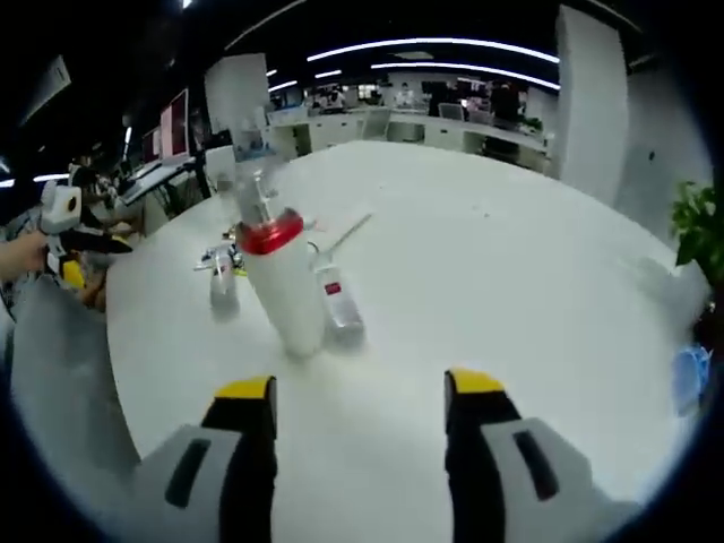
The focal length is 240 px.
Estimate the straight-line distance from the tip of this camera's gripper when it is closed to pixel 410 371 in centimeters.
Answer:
7.2

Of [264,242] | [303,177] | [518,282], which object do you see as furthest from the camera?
[303,177]

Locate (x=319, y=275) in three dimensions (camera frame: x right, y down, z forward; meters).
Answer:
(-0.041, 0.005, 0.243)

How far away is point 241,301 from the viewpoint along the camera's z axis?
0.26 metres

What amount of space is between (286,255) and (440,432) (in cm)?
16.8

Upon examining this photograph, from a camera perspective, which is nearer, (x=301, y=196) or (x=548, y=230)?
(x=548, y=230)

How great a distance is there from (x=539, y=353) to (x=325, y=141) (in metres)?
3.00

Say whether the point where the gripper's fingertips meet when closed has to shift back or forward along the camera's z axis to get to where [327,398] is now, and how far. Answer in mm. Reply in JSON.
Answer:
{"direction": "forward", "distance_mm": 43}

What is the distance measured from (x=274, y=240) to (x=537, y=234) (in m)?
0.43

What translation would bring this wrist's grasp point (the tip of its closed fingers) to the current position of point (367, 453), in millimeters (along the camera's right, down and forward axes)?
(-6, 77, 6)

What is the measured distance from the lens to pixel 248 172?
11.0cm

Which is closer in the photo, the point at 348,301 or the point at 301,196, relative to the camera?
the point at 348,301

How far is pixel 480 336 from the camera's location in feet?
0.67

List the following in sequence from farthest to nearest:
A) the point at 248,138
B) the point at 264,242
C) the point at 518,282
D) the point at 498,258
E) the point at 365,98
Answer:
the point at 365,98
the point at 248,138
the point at 498,258
the point at 518,282
the point at 264,242

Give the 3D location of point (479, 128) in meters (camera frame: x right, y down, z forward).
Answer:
(1.258, -1.496, 1.938)

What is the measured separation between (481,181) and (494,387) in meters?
0.60

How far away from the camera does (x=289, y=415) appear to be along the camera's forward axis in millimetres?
158

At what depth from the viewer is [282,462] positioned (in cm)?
12.7

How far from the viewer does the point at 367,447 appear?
0.14 m

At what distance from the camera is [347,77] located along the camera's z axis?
3982 mm

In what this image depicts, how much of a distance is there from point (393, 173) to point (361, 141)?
1.844 feet

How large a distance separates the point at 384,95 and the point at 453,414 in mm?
5806

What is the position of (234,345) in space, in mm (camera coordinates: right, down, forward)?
(-129, 78, 212)

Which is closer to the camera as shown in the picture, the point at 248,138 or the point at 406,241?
the point at 406,241

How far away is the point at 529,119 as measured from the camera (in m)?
3.32

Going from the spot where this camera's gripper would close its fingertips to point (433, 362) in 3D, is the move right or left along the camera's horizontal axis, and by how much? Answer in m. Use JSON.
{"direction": "right", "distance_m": 0.054}

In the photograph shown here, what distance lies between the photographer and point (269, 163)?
0.11 metres
